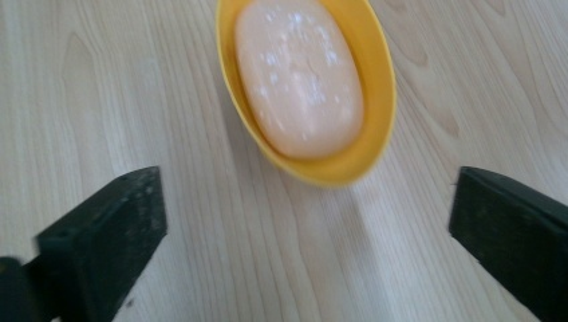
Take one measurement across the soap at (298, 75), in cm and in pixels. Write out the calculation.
True size ≈ 5.9 cm
Opposite edges: (247, 92), (353, 59)
Size in the image = √((353 - 247)² + (92 - 59)²) = 111 px
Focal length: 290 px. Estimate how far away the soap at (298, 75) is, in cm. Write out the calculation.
Depth = focal length × true size / size in the image = 290 × 5.9 / 111 = 15.4 cm
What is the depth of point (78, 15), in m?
0.210
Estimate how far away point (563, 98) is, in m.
0.180
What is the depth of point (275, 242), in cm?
17.0
